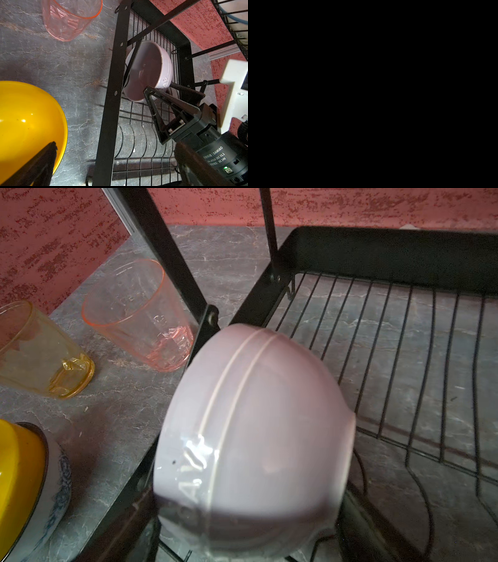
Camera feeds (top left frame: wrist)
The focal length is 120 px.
the yellow bowl at 1,131 left or right of hand:
Left
fingertips to the yellow bowl at 1,131 along approach axis:
0.048 m
